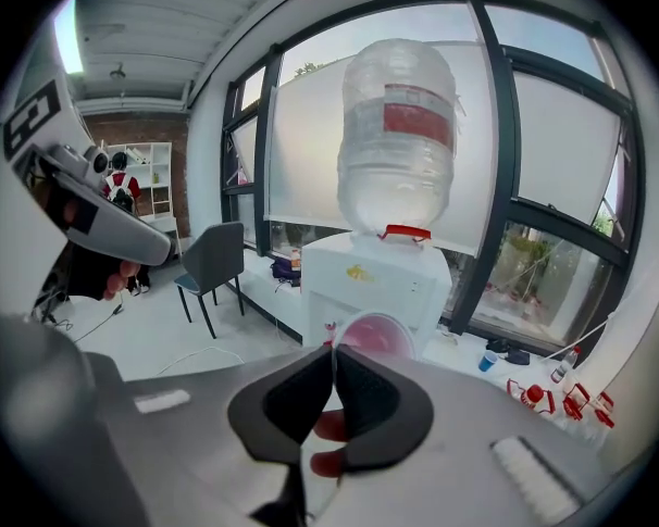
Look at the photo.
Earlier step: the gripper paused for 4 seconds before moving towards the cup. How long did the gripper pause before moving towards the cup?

The gripper paused for 4 seconds.

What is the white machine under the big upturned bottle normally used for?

Dispensing drinking water

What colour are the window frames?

The window frames are dark grey or black.

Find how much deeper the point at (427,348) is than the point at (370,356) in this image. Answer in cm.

Approx. 53.4 cm

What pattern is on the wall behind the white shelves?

Reddish-brown brick

